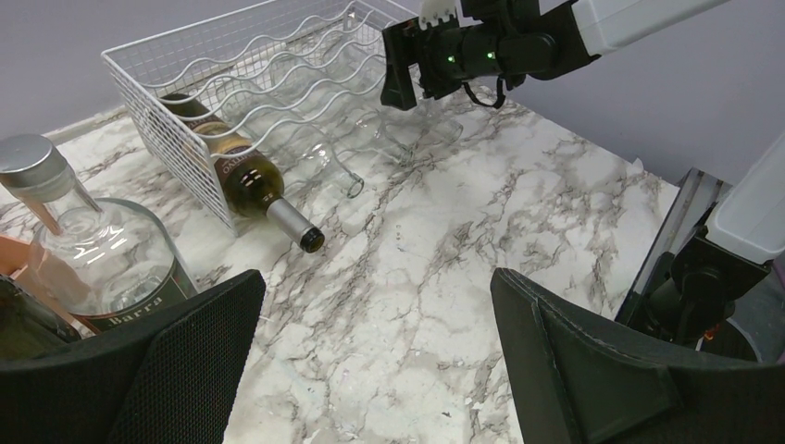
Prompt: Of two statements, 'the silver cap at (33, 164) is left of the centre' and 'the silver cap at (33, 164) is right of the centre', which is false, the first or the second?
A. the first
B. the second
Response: B

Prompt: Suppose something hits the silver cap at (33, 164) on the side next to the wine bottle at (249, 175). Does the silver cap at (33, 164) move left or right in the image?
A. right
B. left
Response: B

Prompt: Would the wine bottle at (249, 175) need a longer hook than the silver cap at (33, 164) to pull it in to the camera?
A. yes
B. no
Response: A

